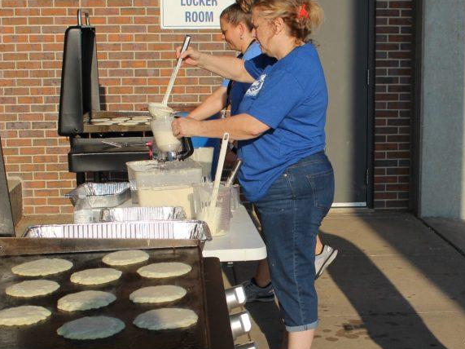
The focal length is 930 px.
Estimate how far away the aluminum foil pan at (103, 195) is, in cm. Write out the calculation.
Opposite edges: (69, 197), (131, 192)
True span ~ 29.2 cm
Span in pixels = sqrt((131 - 69)**2 + (197 - 192)**2) = 62 px
Distance from the camera = focal length * true span / span in pixels = 930 * 29.2 / 62 = 438.0 cm
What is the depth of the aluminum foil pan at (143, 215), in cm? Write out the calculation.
Opposite edges: (101, 215), (184, 212)
True span ~ 34.4 cm
Span in pixels = sqrt((184 - 101)**2 + (215 - 212)**2) = 83 px
Distance from the camera = focal length * true span / span in pixels = 930 * 34.4 / 83 = 385.4 cm
